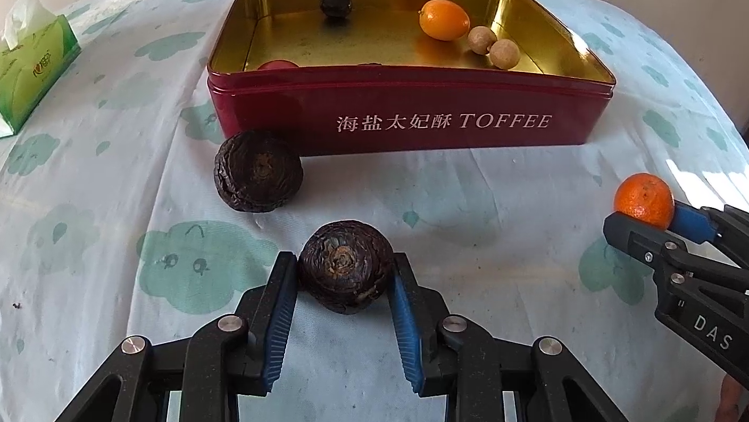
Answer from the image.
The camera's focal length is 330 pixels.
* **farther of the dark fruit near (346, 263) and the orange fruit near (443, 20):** the orange fruit
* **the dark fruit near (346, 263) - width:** 3.2 centimetres
